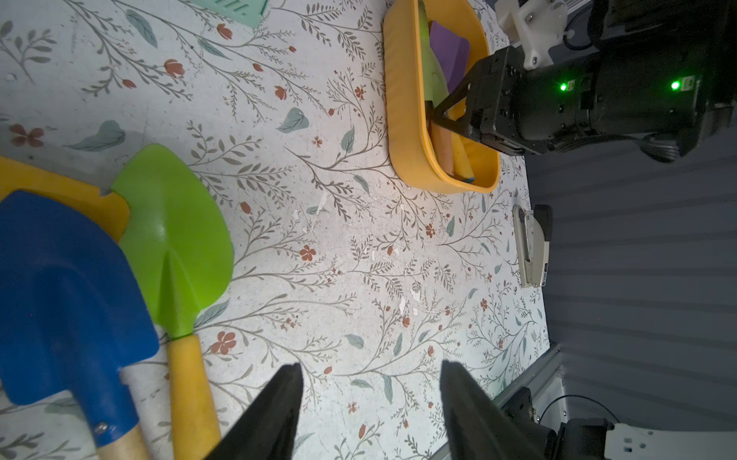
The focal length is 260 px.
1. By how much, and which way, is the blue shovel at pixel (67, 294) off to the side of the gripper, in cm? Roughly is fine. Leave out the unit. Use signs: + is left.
15
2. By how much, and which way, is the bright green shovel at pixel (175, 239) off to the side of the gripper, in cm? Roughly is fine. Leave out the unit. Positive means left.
12
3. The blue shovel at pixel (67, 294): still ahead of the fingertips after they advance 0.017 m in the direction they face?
yes
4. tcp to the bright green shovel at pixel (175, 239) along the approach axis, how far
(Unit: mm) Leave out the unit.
82
